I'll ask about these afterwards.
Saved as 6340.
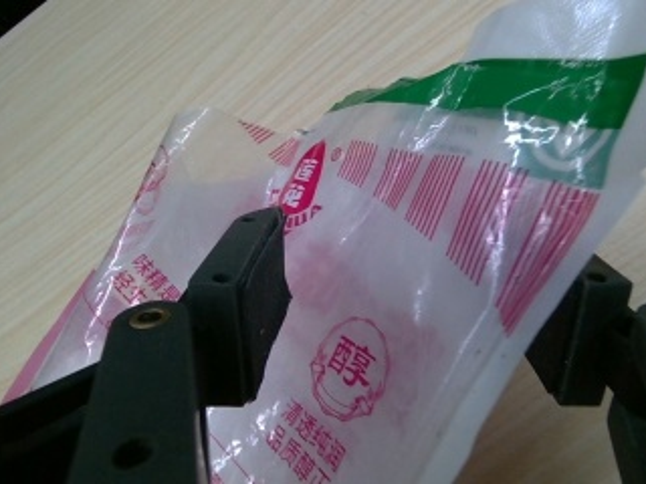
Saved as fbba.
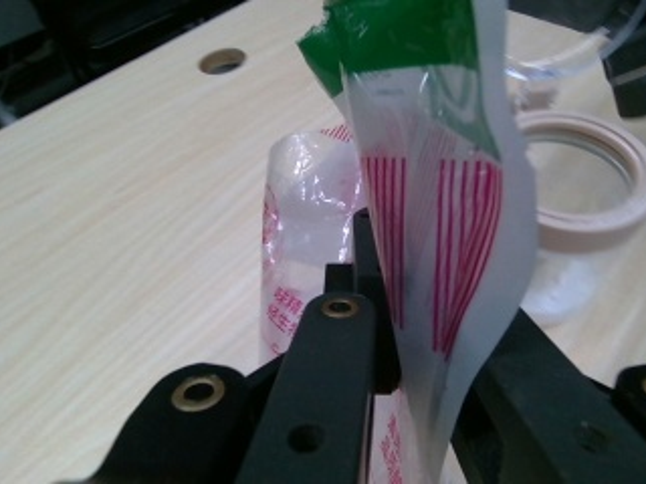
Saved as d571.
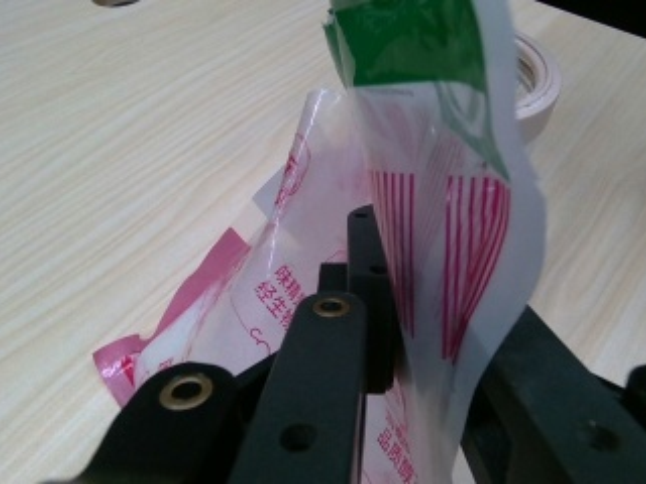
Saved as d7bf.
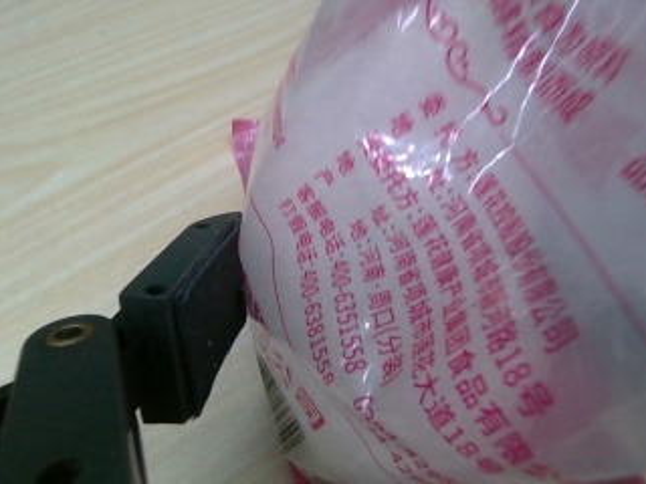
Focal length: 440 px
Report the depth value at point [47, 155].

~17.7 cm.

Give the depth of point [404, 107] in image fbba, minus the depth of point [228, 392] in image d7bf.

-5.4 cm.

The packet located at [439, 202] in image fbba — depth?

~6.6 cm.

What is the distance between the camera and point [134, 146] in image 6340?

~23.6 cm.

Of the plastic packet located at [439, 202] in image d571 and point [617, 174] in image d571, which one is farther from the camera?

Point [617, 174] in image d571.

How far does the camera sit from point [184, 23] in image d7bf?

~22.5 cm.

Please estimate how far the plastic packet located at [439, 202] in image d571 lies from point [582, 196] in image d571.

~23.3 cm.

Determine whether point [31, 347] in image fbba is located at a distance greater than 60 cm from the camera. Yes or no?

No.

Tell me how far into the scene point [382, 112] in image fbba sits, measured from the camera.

~7.4 cm.

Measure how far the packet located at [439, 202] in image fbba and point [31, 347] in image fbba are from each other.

~30.2 cm.

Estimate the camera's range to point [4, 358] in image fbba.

~28.2 cm.

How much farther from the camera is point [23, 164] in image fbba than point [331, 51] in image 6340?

19.7 cm.

